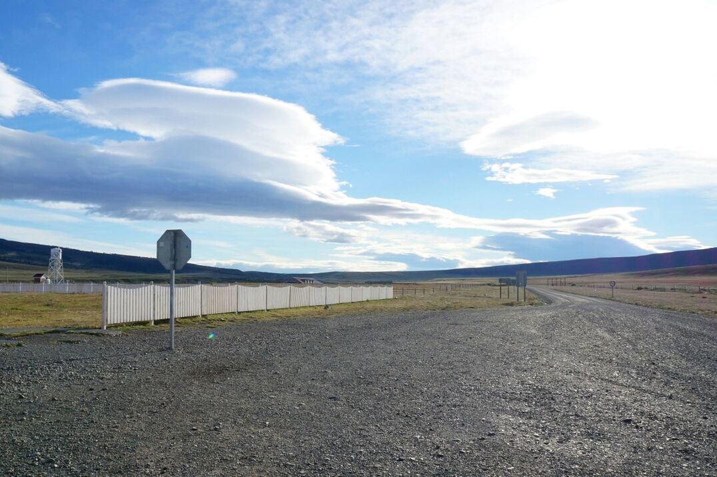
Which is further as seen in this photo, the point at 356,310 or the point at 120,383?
the point at 356,310

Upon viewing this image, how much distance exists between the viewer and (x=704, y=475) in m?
5.63

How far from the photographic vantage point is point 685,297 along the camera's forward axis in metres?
65.2

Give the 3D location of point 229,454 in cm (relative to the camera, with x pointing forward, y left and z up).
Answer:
(611, 126, -210)

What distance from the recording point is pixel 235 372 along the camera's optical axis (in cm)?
1107

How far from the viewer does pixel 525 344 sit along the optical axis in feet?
54.0

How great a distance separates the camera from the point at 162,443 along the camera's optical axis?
6418 millimetres

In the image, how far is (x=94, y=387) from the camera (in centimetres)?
941

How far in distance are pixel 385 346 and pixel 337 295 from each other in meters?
26.5

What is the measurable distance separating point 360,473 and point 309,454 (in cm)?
75

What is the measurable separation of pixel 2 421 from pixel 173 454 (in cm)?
263

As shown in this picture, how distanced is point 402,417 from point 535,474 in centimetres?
238

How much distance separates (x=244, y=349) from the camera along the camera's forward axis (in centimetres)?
1454

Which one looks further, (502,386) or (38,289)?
(38,289)

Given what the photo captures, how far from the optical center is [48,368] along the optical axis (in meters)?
11.1

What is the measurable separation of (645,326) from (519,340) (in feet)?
29.4

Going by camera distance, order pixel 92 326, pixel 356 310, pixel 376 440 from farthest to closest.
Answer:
pixel 356 310, pixel 92 326, pixel 376 440

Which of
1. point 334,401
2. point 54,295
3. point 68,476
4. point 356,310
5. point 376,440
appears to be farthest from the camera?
point 54,295

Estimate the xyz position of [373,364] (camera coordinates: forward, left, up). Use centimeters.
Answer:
(1234, -30, -249)

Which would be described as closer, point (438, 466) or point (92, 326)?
point (438, 466)

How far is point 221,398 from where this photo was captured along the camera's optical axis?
8758mm

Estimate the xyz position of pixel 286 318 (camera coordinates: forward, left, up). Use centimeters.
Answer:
(2670, 309, -340)

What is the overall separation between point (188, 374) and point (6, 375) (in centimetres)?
291
